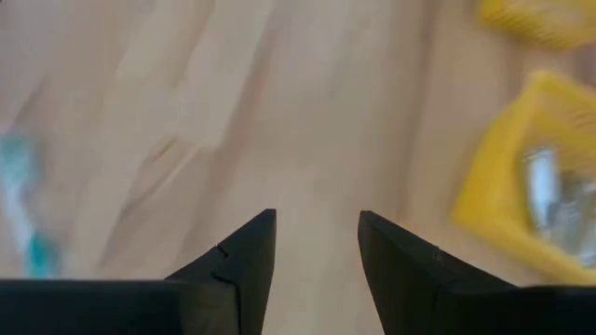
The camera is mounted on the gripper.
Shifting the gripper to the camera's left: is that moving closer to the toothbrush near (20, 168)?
yes

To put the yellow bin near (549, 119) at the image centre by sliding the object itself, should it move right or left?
left

